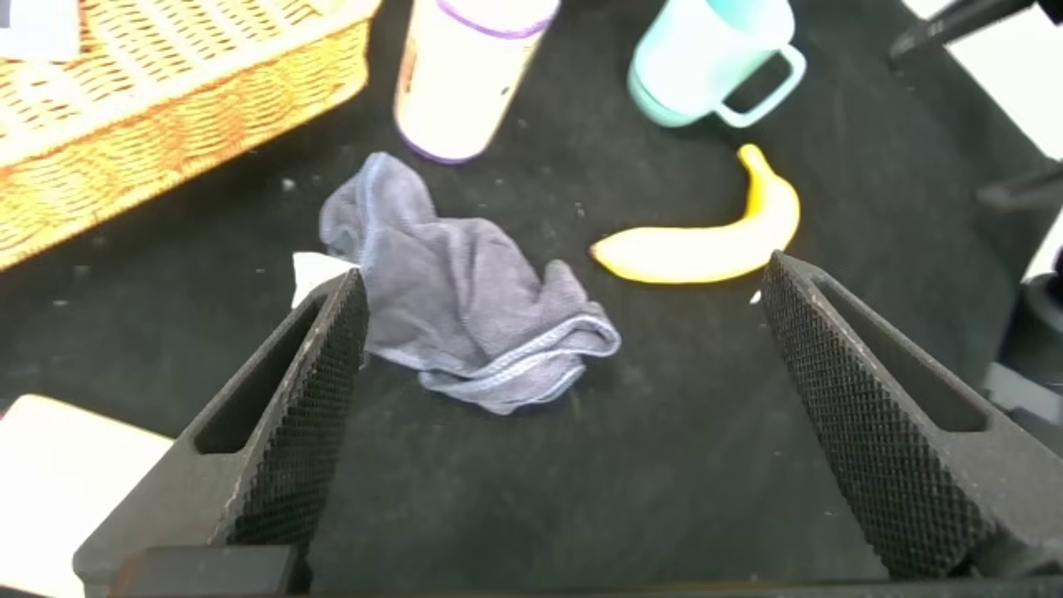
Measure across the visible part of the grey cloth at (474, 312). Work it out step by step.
Physical span ~ 15.7 cm
Endpoints: (320, 217), (577, 376)
Span in pixels = sqrt((577 - 320)**2 + (376 - 217)**2) = 302 px
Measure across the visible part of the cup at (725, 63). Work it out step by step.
Physical span ~ 11.4 cm
Endpoints: (631, 63), (806, 63)
Span in pixels = 806 - 631 = 175 px
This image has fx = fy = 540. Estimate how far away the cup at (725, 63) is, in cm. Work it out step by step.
Depth = focal length * physical span / span in pixels = 540 * 11.4 / 175 = 35.2 cm
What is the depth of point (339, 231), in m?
0.27
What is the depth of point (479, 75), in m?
0.27
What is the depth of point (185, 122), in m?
0.24
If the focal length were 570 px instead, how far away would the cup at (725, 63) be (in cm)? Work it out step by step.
Depth = focal length * physical span / span in pixels = 570 * 11.4 / 175 = 37.1 cm
